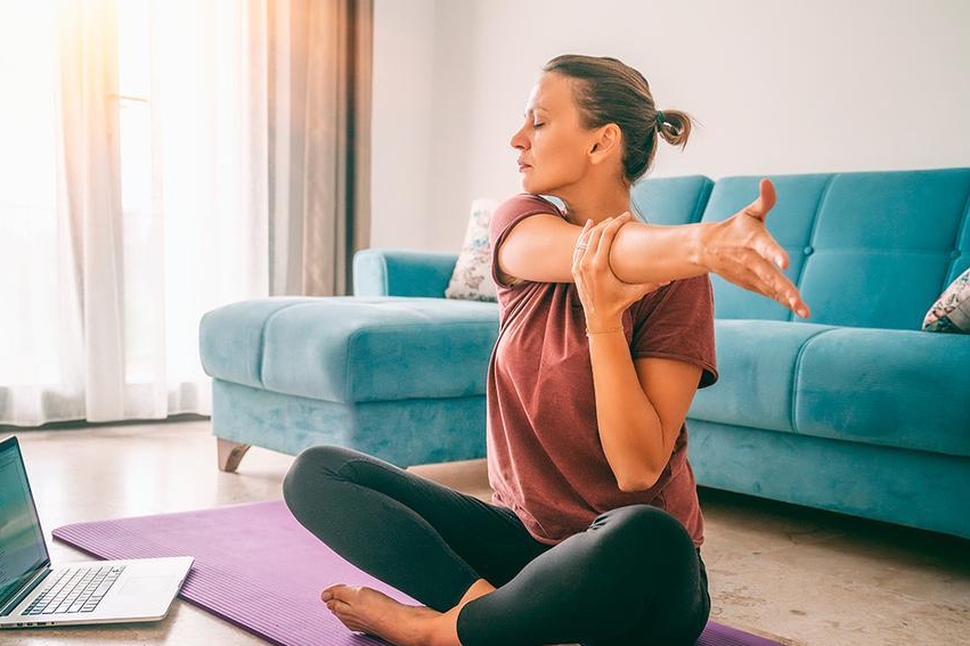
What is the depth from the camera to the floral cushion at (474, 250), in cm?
349.6
